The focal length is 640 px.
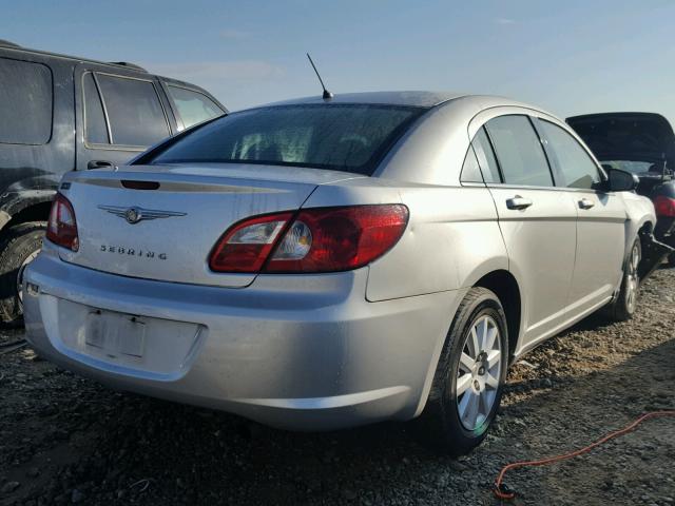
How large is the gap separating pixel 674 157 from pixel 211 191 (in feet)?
22.5

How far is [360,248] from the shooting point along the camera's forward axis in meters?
2.15

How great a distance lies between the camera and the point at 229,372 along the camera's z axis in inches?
82.2

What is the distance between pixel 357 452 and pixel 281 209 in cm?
123

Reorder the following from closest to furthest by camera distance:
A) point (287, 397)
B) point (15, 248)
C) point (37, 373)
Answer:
point (287, 397) → point (37, 373) → point (15, 248)

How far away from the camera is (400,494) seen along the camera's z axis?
2.49 meters

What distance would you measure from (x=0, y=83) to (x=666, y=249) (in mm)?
5174

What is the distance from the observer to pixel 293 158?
2.66m

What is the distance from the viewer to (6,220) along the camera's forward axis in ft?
14.1

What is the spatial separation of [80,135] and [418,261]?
3.31 metres

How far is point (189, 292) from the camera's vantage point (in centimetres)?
215

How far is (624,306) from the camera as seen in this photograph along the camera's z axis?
488cm

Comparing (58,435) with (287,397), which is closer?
(287,397)

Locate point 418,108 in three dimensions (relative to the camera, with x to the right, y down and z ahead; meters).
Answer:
(0.36, -0.65, 2.87)

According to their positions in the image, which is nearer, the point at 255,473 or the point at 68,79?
the point at 255,473

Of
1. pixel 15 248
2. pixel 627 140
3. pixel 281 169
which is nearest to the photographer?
pixel 281 169

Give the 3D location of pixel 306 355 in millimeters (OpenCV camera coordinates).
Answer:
(-100, 330, 2057)

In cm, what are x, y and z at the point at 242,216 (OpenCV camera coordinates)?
(-32, -12, 215)

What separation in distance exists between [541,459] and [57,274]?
2179mm

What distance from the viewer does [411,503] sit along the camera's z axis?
2.45 m

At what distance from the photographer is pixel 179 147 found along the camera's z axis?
123 inches

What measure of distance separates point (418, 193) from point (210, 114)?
12.9ft

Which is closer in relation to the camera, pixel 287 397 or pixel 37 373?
pixel 287 397
